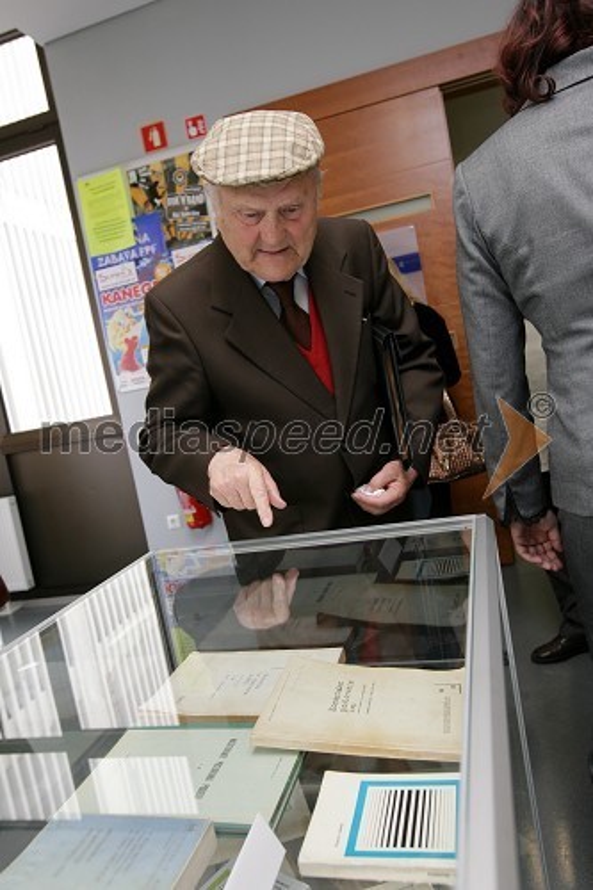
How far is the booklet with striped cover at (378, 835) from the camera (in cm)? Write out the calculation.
Endpoints: (308, 828), (458, 828)
Physical size ≈ 11.9 cm
Apparent size = 458 - 308 = 150 px
Focal length ≈ 690 px
Distance from the camera = focal length · physical size / apparent size = 690 · 11.9 / 150 = 54.7 cm
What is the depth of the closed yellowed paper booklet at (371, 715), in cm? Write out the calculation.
Endpoints: (262, 709), (464, 724)
Physical size ≈ 20.8 cm
Apparent size = √((464 - 262)² + (724 - 709)²) = 203 px
Distance from the camera = focal length · physical size / apparent size = 690 · 20.8 / 203 = 70.7 cm
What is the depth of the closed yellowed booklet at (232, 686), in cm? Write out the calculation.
Endpoints: (144, 711), (344, 652)
Physical size ≈ 25.8 cm
Apparent size = √((344 - 144)² + (711 - 652)²) = 209 px
Distance from the camera = focal length · physical size / apparent size = 690 · 25.8 / 209 = 85.2 cm
